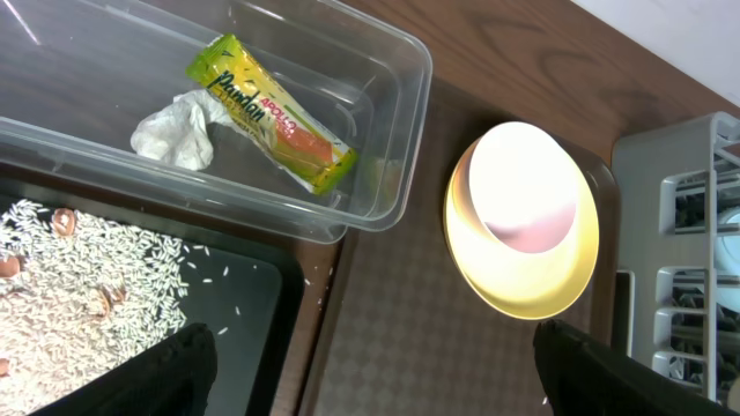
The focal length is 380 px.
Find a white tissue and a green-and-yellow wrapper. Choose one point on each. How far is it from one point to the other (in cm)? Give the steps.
White tissue: pixel (170, 140), depth: about 24.6 cm
Green-and-yellow wrapper: pixel (298, 143), depth: about 29.7 cm
Offset in the image plane: about 7.5 cm
Depth offset = 29.7 - 24.6 = 5.1 cm
Straight-line distance = sqrt(offset in the image plane^2 + depth offset^2) = sqrt(7.5^2 + 5.1^2) = 9.1 cm
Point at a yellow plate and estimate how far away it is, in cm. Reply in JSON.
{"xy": [530, 283], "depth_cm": 37.3}
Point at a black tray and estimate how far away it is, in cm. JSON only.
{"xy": [260, 288], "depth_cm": 28.7}
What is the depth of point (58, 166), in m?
0.249
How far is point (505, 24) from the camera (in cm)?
42.4
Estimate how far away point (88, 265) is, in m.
0.249
